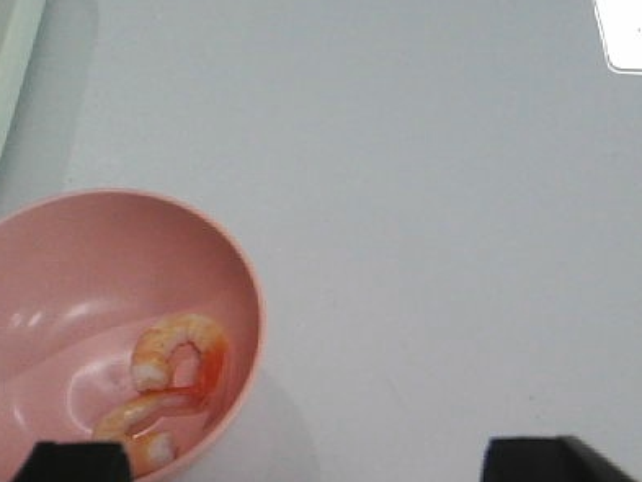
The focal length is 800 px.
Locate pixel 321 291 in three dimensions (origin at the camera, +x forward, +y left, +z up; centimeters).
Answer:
(38.6, 0.0, -2.4)

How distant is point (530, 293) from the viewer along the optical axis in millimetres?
388

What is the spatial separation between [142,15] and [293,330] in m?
0.234

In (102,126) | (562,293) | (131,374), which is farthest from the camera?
(102,126)

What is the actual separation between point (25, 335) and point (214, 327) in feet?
0.272

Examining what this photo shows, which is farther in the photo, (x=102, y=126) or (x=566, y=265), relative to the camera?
(x=102, y=126)

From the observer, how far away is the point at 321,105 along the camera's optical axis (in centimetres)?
45.6

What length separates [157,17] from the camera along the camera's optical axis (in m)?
0.492

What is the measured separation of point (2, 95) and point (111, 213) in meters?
0.090

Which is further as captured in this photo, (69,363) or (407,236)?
(407,236)

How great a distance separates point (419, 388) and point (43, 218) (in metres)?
0.180

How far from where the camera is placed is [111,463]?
0.094 m

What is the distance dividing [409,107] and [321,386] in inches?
7.00

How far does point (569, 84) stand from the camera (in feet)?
1.538

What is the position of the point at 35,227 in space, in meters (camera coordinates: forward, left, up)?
(0.340, 0.122, 0.006)

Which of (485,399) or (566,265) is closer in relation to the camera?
(485,399)

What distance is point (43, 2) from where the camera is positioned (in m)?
0.443

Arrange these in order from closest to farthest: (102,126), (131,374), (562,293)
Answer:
1. (131,374)
2. (562,293)
3. (102,126)

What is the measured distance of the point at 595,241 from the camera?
16.01 inches

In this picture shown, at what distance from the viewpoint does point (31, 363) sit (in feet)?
1.137

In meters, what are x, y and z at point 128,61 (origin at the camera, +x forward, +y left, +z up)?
(0.471, 0.112, 0.104)

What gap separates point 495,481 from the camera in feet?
0.329

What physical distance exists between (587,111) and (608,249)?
0.301 feet
